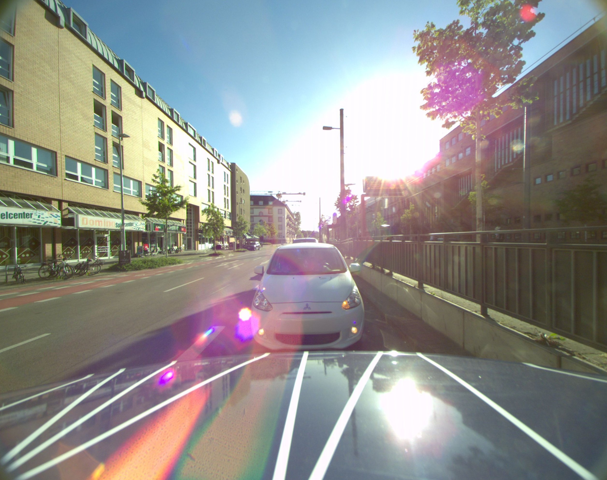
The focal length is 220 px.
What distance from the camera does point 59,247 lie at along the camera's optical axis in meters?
16.2

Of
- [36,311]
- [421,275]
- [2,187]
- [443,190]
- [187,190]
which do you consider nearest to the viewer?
[421,275]

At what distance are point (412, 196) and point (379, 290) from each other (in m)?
57.8

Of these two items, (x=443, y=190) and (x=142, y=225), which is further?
(x=443, y=190)

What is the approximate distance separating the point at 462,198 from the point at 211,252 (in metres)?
44.4

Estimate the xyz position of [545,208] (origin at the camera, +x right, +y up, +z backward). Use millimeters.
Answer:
(27442, 3512, -24549)

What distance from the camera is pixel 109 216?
19.9 meters

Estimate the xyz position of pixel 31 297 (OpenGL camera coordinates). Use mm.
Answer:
(-9435, -2011, -7737)

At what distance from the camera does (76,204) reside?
1727 centimetres

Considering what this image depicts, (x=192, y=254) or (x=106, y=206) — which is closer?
(x=106, y=206)

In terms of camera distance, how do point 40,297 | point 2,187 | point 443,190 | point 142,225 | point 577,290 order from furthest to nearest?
point 443,190
point 142,225
point 2,187
point 40,297
point 577,290

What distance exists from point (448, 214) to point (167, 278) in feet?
157

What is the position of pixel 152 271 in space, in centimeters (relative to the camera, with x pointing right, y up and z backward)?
(-987, -205, -1452)

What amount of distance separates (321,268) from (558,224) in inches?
1299

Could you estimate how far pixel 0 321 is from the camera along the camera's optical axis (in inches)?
211

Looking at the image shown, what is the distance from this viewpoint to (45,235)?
15.5 meters

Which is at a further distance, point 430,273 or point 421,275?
point 421,275

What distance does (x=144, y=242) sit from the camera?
2476 cm

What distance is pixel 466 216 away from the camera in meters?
42.0

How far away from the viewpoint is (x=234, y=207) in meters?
51.8

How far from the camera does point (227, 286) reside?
27.8 ft

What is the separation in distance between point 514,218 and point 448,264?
1417 inches

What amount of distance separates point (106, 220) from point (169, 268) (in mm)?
8778
